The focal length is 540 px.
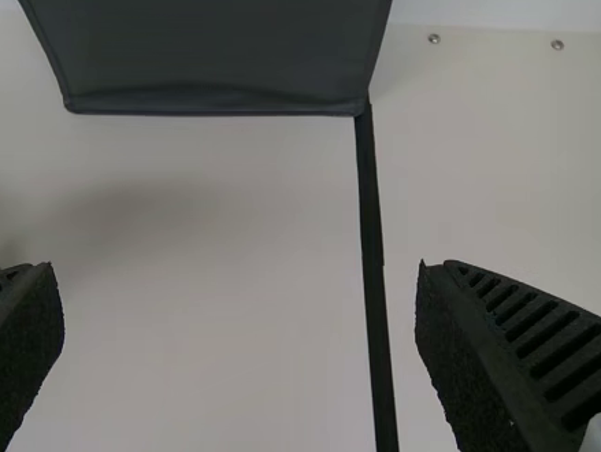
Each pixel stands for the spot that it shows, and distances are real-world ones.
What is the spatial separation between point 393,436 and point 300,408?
74 mm

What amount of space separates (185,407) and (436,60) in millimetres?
436

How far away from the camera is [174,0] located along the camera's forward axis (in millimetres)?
404

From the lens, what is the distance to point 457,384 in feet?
0.306

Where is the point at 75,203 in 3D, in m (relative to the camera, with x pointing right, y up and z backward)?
(-0.203, 0.020, -0.478)

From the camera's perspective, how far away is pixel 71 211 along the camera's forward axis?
474 millimetres

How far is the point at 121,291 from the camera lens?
444 mm

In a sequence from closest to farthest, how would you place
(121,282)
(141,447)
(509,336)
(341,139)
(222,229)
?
(509,336) < (141,447) < (121,282) < (222,229) < (341,139)

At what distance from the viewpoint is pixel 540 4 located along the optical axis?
59.5 cm

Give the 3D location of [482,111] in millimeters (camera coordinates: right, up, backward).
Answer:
(187, 118, -566)

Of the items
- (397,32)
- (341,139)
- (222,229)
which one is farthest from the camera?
(397,32)

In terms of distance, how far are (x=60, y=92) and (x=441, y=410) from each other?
462 mm

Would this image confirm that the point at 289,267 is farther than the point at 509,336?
Yes

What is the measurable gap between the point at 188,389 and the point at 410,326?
189 mm

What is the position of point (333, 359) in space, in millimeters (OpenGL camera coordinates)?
(26, -108, -435)

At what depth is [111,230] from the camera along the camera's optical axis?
0.468 meters

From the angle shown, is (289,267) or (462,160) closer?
(289,267)

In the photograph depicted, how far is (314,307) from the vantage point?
1.487ft

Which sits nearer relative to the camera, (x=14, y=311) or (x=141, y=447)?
(x=14, y=311)

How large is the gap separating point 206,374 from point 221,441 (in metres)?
0.052

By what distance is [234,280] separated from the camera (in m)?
0.458

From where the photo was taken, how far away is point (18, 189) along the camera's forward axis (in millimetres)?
479

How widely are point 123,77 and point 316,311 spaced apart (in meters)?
0.271
